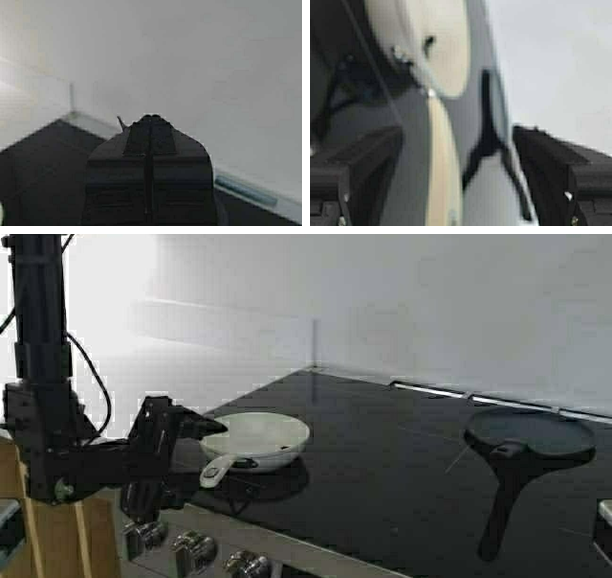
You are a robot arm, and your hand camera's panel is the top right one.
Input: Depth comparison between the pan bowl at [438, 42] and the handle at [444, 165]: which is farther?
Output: the pan bowl
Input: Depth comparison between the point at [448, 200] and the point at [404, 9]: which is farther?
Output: the point at [404, 9]
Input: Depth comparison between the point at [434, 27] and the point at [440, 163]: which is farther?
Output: the point at [434, 27]
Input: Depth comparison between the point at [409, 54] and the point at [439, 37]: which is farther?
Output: the point at [439, 37]
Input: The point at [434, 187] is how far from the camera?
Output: roughly 186 mm
